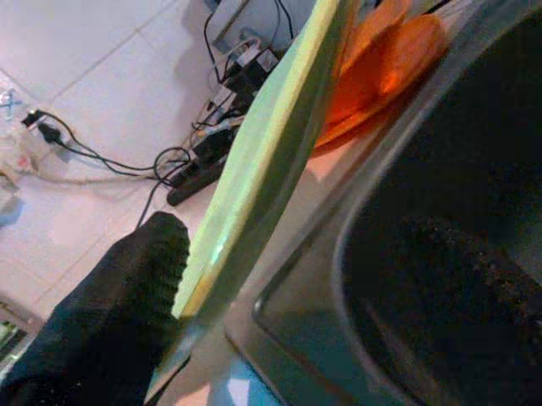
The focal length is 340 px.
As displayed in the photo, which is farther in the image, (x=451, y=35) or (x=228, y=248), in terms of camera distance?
(x=451, y=35)

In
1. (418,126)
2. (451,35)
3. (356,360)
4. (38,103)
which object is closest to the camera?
(356,360)

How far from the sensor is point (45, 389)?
51 mm

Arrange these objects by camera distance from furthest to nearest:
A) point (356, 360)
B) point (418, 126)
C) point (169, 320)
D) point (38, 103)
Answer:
1. point (38, 103)
2. point (418, 126)
3. point (356, 360)
4. point (169, 320)

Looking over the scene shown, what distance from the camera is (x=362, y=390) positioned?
135 mm

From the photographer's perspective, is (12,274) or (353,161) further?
(12,274)

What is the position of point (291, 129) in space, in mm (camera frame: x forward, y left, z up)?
(83, -5, 17)

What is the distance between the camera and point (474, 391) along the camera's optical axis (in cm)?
7.0

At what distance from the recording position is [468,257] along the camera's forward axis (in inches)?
2.90

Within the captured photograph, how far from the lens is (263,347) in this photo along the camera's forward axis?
197 millimetres

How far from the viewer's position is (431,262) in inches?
3.44

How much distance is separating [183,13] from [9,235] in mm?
655

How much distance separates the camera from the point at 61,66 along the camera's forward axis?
2.449 ft

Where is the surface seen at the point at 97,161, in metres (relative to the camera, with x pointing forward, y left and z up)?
(0.781, 0.406, 0.084)

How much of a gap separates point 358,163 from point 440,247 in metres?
0.222

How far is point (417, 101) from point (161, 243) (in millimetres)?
298

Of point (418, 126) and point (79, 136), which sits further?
point (79, 136)

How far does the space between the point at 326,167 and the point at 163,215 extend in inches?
9.92

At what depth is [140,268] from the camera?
6.9 cm

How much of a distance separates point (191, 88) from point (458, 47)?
668mm

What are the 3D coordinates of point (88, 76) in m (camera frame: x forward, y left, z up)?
(0.768, 0.421, 0.278)

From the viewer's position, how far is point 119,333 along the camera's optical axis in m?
0.061

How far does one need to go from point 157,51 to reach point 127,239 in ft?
2.860
